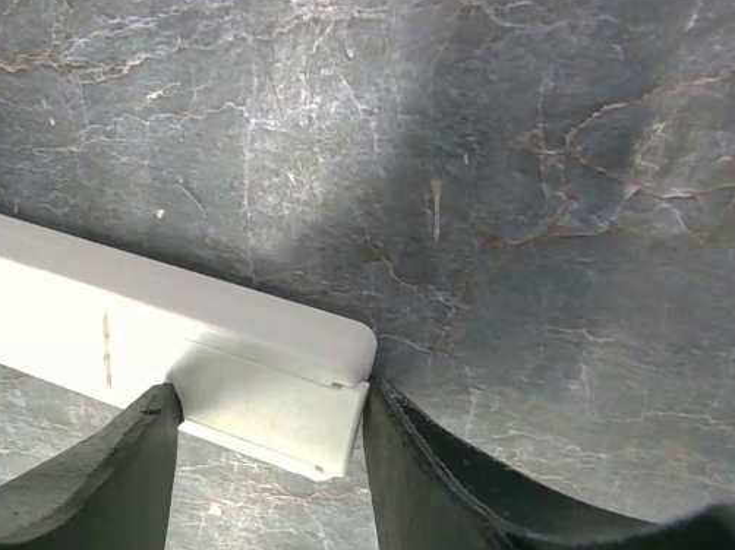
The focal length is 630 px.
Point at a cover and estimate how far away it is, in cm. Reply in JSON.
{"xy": [278, 379], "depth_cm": 13.8}
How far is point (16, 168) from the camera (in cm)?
16.3
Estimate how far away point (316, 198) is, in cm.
13.8
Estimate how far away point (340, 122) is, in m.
0.13
